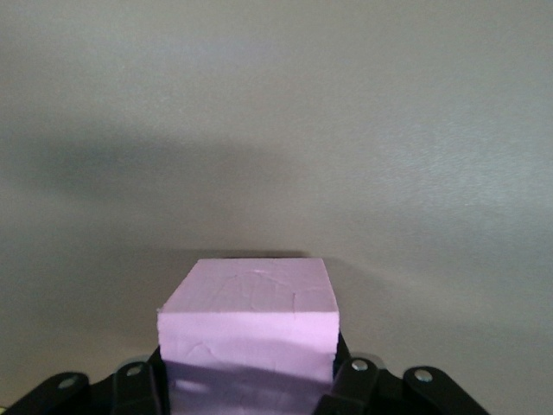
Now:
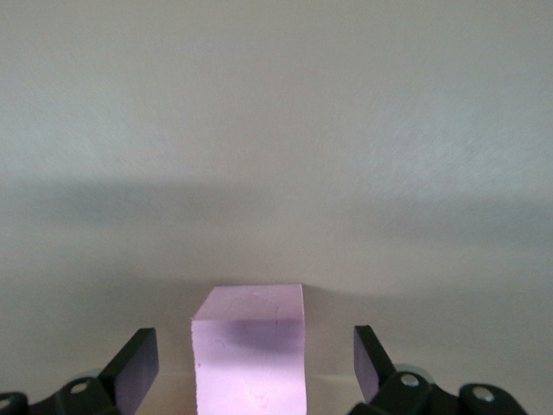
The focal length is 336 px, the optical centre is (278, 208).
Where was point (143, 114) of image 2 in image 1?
[145, 53]
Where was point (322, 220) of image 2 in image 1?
[354, 231]
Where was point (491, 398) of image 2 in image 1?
on the gripper
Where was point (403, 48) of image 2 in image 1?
[508, 21]
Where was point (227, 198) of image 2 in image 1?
[237, 181]
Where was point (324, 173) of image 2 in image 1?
[368, 171]
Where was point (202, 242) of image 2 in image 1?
[196, 232]
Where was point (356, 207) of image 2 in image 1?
[401, 221]
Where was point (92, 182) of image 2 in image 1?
[68, 132]
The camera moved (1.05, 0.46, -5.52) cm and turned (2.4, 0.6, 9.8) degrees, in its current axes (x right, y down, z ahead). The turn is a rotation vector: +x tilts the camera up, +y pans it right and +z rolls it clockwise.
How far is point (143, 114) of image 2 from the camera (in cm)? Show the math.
Same point in image 1: (145, 53)
Lens distortion: small
Corrected for the turn = (145, 53) rotated by (-2.4, -0.6, -9.8) degrees = (120, 94)
Shift in x = 120 − 143 = -23 px
Pixels from centre = 120 − 278 = -158 px
Depth = (focal length × move right − pixels from centre × move ahead) / shift = (336 × 1.05 − (-158) × (-5.52)) / (-23) = (352.8 − 872.16) / (-23) = -519.36 / (-23) = 22.6 cm
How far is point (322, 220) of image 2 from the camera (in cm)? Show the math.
Same point in image 1: (354, 231)
Lens distortion: small
Corrected for the turn = (354, 231) rotated by (-2.4, -0.6, -9.8) degrees = (355, 232)
Shift in x = 355 − 322 = 33 px
Pixels from centre = 355 − 278 = 77 px
Depth = (focal length × move right − pixels from centre × move ahead) / shift = (336 × 1.05 − 77 × (-5.52)) / 33 = (352.8 − (-425.04)) / 33 = 777.84 / 33 = 23.6 cm
